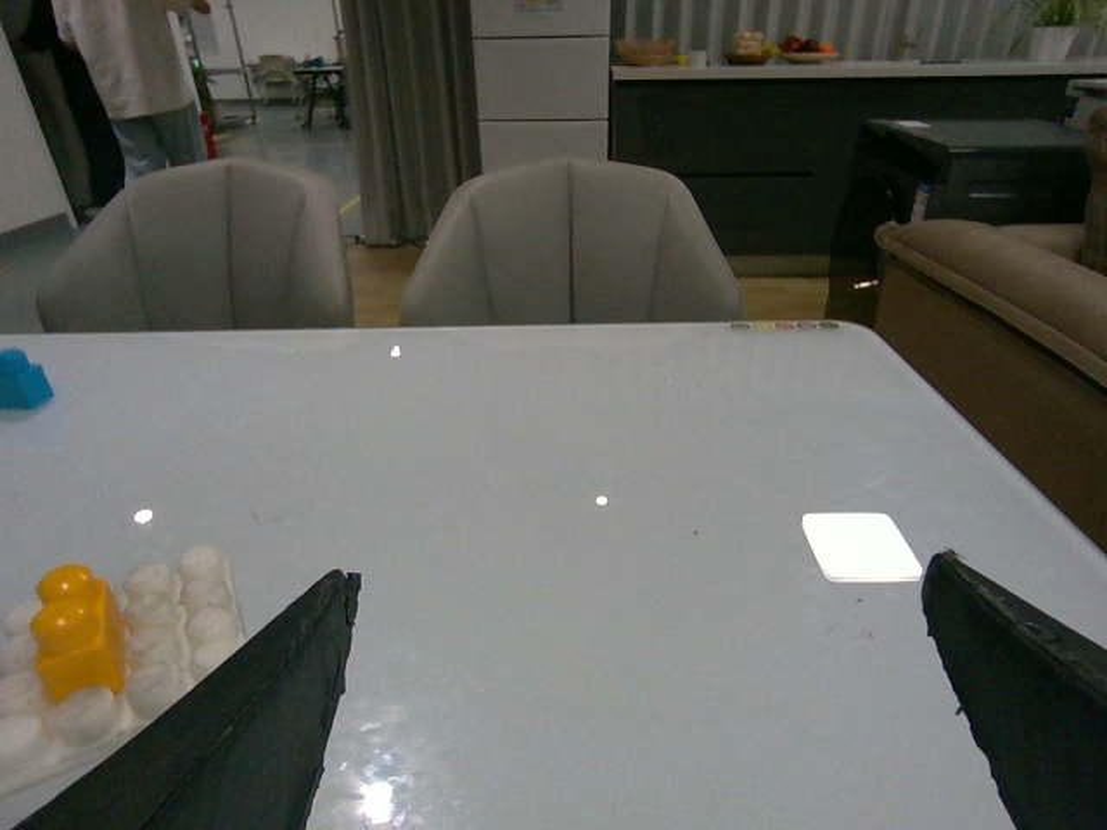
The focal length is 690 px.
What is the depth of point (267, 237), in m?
0.96
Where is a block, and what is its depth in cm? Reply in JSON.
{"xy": [75, 632], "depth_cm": 35.9}
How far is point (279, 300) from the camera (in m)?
0.96
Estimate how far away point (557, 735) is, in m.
0.38
